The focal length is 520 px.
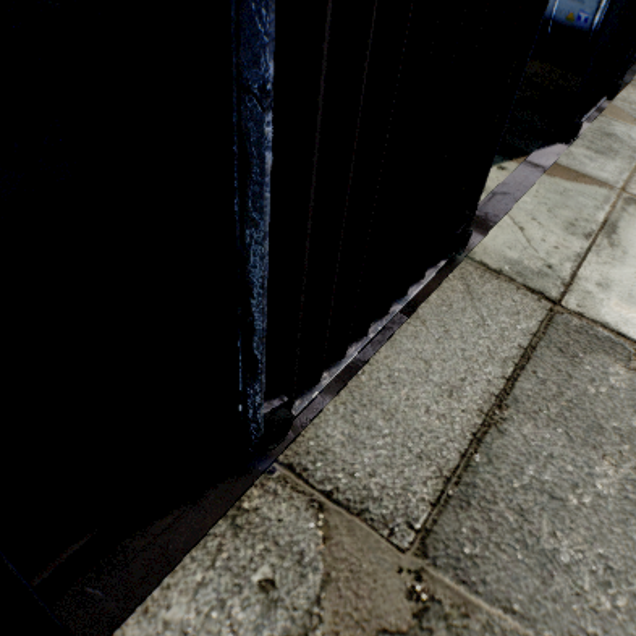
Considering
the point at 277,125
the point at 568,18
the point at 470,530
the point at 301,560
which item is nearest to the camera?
the point at 277,125

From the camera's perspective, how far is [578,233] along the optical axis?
841 centimetres

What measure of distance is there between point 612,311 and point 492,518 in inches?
159

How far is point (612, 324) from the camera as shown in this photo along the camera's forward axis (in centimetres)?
673

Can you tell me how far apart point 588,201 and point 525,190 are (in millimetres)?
1284

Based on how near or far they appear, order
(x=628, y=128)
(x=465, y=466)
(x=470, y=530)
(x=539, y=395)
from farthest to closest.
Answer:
(x=628, y=128), (x=539, y=395), (x=465, y=466), (x=470, y=530)

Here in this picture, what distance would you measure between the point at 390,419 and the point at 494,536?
1.50 metres

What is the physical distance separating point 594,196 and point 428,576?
27.1 feet

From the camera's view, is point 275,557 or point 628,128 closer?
point 275,557

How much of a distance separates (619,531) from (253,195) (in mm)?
4445

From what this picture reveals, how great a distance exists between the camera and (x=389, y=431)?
515 centimetres

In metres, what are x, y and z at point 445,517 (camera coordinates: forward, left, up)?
(4.50, -1.18, -1.82)

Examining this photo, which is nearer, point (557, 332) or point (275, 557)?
point (275, 557)

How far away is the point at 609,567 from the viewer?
424 cm

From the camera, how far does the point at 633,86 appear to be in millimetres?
15087

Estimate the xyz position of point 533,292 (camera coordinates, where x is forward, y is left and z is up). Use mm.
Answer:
(7095, -3100, 359)

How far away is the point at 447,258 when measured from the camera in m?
7.30

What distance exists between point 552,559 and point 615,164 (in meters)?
9.52

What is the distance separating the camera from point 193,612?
12.6 feet

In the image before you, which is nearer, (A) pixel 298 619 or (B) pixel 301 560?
(A) pixel 298 619

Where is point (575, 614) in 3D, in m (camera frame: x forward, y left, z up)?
(3.94, -2.14, -2.46)

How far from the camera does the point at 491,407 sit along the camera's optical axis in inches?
216

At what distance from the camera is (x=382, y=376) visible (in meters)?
5.70
